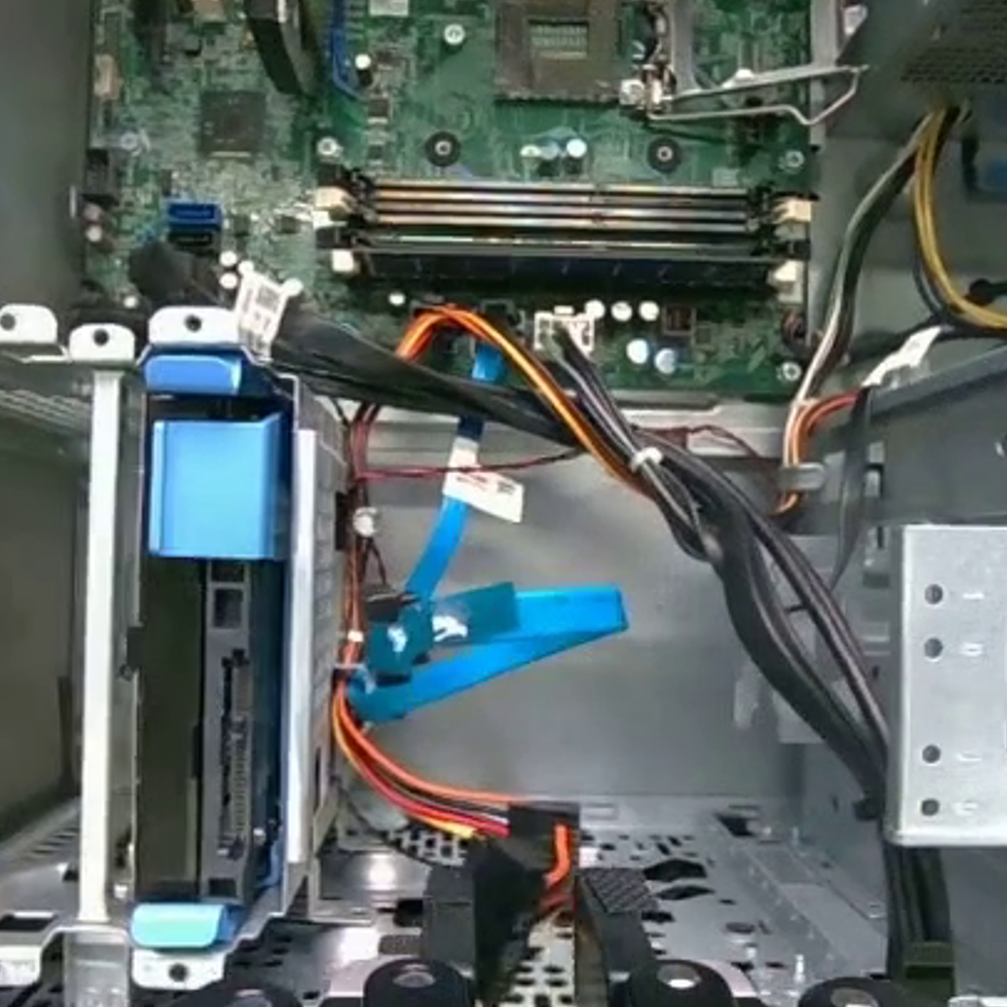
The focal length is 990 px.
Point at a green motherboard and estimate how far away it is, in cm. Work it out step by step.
Position in the image: (426, 98)
Edges: (93, 133), (811, 163)
Size in pixels = sqrt((811 - 93)^2 + (163 - 133)^2) = 719 px
Physical size ≈ 24.2 cm
Depth = focal length * physical size / size in pixels = 990 * 24.2 / 719 = 33.3 cm
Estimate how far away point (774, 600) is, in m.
0.233
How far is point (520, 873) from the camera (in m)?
0.168
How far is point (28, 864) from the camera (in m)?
0.229
